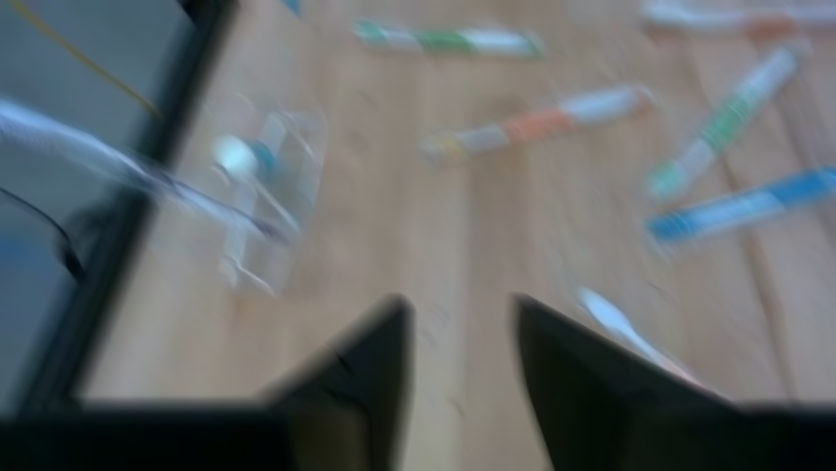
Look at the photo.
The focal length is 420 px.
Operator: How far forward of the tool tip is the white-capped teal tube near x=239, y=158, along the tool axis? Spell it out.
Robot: eight inches
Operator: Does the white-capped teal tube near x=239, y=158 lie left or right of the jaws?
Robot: left
